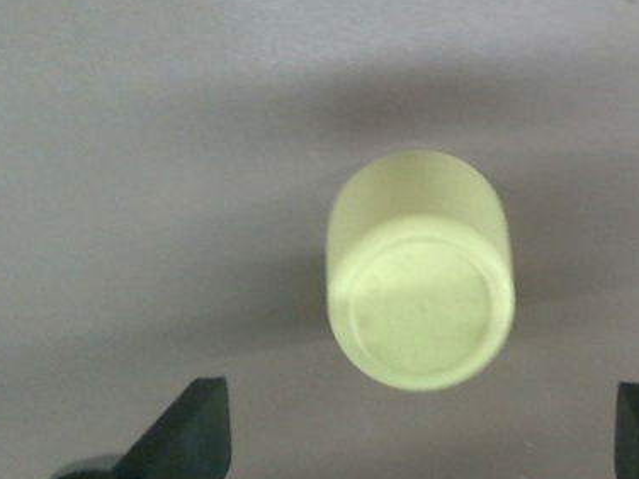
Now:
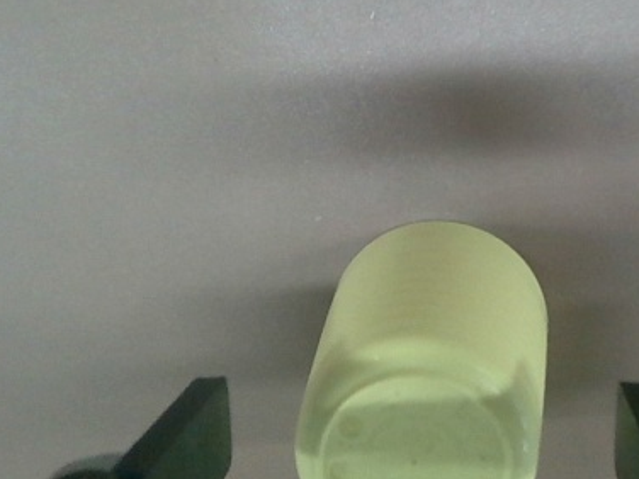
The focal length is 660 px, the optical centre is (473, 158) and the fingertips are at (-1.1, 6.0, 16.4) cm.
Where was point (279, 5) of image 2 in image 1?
out of view
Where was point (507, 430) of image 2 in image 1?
[489, 274]
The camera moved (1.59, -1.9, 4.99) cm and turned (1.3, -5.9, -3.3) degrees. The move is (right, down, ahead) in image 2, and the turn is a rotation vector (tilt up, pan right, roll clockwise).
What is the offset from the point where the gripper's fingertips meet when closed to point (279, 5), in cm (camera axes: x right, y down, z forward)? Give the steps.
In image 1: out of view, so can't triangulate
Depth ≈ 21.9 cm
Right of the camera = (x - centre x) × depth / focal length = (279 - 473) × 21.9 / 660 = -6.4 cm
Down from the camera = (y - centre y) × depth / focal length = (5 - 158) × 21.9 / 660 = -5.1 cm
From the fingertips = (right, down, depth) - fingertips = (-6.4, -5.1, 21.9) - (-1.1, 6.0, 16.4) = (-5.3, -11.1, 5.5) cm
Between the fingers? no
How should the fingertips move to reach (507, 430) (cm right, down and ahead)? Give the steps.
In image 1: (489, 274)
Lens distortion: small
With the camera's turn undone = (489, 274) rotated by (-1.3, 5.9, 3.3) degrees = (550, 293)
Shift in y = 293 - 430 = -137 px
Pixels from centre = 293 - 158 = 135 px
Depth = (focal length × move down - pixels from centre × move ahead) / shift = (660 × (-1.9) - 135 × 4.99) / (-137) = (-1254 - 673.65) / (-137) = -1927.65 / (-137) = 14.1 cm
Right of the camera = (x - centre x) × depth / focal length = (507 - 473) × 14.1 / 660 = 0.7 cm
Down from the camera = (y - centre y) × depth / focal length = (430 - 158) × 14.1 / 660 = 5.8 cm
From the fingertips = (right, down, depth) - fingertips = (0.7, 5.8, 14.1) - (-1.1, 6.0, 16.4) = (1.8, -0.2, -2.3) cm
Between the fingers? yes
